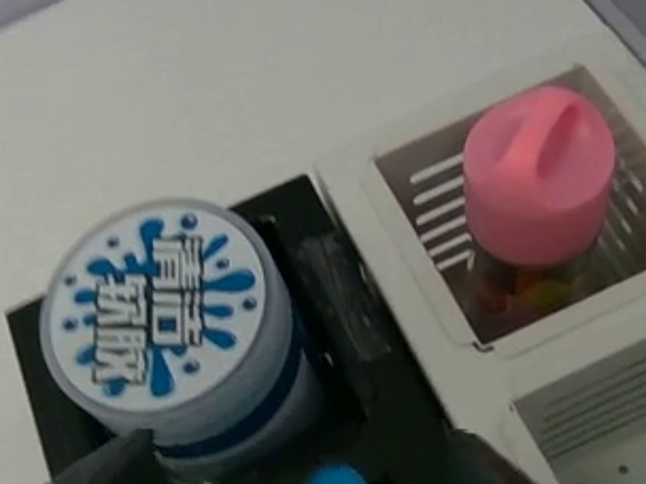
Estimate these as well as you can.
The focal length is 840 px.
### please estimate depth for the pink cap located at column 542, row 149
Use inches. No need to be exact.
9 in

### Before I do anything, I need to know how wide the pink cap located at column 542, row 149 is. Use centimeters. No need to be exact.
4 cm

